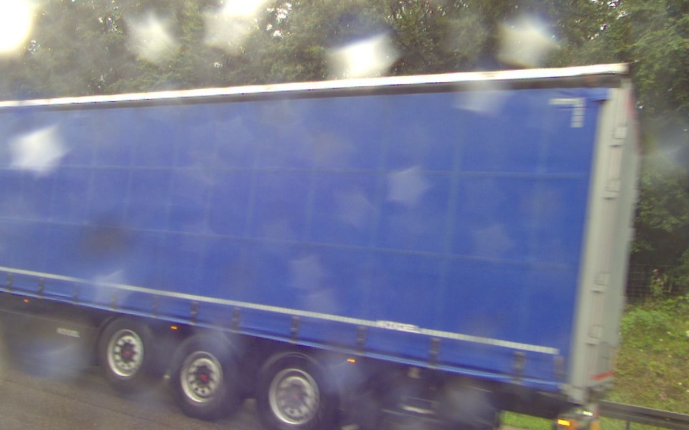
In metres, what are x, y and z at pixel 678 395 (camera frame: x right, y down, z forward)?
(6.75, 3.56, 13.73)

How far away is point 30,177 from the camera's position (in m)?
9.49

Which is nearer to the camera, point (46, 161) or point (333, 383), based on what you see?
point (333, 383)

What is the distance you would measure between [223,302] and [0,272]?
420 centimetres

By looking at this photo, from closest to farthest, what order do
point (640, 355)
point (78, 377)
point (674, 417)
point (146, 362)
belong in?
1. point (640, 355)
2. point (146, 362)
3. point (78, 377)
4. point (674, 417)

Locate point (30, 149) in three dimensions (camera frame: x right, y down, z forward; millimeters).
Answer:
(-4726, -948, 9619)

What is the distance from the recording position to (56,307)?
8990mm

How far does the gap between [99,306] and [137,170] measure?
5.96 ft

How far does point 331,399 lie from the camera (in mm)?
6926

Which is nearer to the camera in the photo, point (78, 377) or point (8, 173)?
point (78, 377)

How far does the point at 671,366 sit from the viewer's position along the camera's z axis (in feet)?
46.7

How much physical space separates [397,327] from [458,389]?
842 mm

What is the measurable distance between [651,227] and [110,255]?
20.7ft

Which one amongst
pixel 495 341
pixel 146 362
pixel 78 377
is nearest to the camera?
pixel 495 341

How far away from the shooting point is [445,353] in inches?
253

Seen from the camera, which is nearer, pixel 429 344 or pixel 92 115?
pixel 429 344

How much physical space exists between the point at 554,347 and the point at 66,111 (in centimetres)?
730

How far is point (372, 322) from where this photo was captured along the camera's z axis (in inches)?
266

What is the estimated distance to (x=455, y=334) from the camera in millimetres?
6432

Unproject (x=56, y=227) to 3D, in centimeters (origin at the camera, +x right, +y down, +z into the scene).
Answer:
(-413, 16, 910)

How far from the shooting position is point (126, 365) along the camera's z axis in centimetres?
841

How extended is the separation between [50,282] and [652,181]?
7.53 metres

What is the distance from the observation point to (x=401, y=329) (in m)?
6.63
